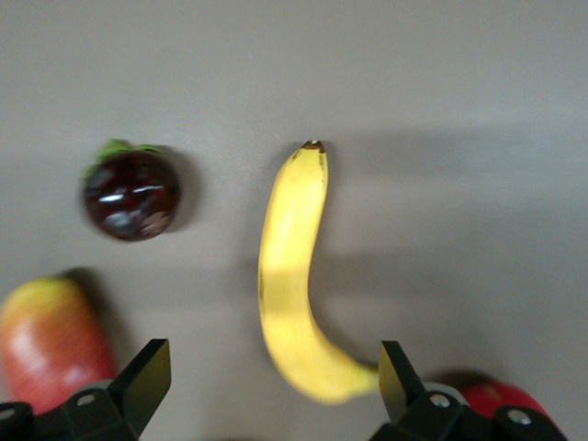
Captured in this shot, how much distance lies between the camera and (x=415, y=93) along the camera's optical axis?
0.240 m

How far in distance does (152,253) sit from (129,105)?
0.106 metres

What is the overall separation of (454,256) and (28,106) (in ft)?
1.055

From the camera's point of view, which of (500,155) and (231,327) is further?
(231,327)

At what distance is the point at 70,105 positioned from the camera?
24.7 centimetres

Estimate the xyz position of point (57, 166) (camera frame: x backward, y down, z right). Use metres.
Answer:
(-0.255, -0.042, -0.173)

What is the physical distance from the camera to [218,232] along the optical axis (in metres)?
0.261

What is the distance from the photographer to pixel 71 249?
26.5 centimetres

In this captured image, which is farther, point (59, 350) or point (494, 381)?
point (494, 381)

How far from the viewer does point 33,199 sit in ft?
0.851

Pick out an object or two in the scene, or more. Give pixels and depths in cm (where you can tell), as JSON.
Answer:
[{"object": "green cap", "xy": [116, 148]}, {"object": "red-orange mango", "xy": [50, 341], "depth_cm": 22.9}, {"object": "banana", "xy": [289, 277], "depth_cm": 22.9}]

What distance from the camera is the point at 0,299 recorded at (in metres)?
0.274

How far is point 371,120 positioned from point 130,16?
17.7 cm

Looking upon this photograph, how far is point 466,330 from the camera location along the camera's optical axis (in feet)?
0.882

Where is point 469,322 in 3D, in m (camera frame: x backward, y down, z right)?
(-0.268, 0.074, 0.130)

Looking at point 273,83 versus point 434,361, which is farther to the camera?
point 434,361

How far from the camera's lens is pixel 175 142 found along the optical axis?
9.81 inches

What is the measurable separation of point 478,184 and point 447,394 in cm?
18.4
